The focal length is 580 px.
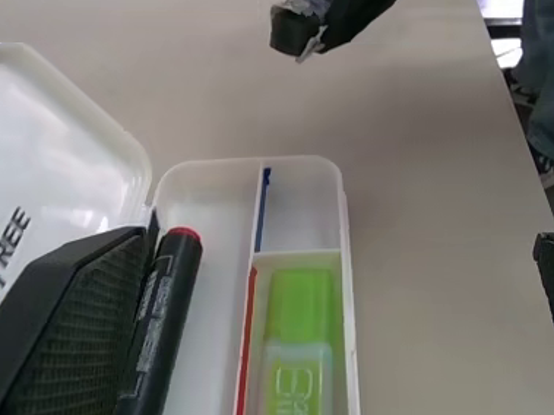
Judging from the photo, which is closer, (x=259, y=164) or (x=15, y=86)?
(x=15, y=86)

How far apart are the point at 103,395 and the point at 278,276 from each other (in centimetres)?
18.1

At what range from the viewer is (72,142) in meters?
0.25

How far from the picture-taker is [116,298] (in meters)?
0.09

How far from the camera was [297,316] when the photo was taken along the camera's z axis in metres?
0.24

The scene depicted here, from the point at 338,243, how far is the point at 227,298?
0.06 m

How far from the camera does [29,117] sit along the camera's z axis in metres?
0.23

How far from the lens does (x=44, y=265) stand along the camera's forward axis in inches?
3.01

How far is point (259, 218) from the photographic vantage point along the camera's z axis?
0.911 feet

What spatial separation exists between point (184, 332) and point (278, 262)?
0.05 meters

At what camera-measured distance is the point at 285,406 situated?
0.21 meters

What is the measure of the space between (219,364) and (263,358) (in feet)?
0.06

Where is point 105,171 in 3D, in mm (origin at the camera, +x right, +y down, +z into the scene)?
(-78, -16, 268)

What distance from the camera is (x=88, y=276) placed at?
0.253 feet

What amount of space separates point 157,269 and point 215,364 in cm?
5.2

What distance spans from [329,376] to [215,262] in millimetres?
79

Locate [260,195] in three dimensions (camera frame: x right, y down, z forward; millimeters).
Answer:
(-8, -6, 290)

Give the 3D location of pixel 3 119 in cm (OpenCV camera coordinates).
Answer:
(-10.4, -3.4, 22.4)

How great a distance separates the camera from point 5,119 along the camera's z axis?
0.735ft

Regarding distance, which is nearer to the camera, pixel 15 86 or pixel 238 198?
pixel 15 86
